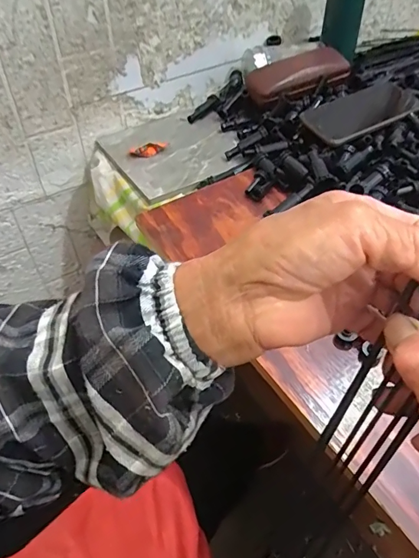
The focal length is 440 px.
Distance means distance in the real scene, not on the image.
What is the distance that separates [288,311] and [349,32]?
690mm

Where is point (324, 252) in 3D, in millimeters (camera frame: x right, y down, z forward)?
(49, -11, 183)

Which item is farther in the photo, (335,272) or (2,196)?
(2,196)

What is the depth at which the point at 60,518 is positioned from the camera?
0.508 m

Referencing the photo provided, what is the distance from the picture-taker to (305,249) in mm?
184

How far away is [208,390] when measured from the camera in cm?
23.5

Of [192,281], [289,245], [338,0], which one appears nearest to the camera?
[289,245]

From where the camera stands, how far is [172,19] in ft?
2.150

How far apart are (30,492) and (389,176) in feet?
1.575

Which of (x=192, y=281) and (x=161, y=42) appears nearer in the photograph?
(x=192, y=281)

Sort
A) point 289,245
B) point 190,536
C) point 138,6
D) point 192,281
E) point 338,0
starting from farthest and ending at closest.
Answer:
1. point 338,0
2. point 138,6
3. point 190,536
4. point 192,281
5. point 289,245

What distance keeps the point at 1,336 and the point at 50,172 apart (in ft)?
1.763

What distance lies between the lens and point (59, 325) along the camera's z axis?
23.0cm

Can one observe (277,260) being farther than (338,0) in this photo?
No

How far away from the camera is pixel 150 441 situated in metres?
0.212

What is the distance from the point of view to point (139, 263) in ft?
0.738

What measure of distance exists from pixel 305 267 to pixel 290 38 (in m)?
0.752

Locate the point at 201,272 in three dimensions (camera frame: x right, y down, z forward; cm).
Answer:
(-0.4, -0.3, 20.7)

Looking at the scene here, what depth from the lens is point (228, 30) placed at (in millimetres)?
713

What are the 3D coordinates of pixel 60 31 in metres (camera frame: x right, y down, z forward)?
(-0.200, -0.332, 0.585)

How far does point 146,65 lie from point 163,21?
6.6 cm

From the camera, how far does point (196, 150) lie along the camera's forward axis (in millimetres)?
672

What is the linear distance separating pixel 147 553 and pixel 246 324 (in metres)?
0.360
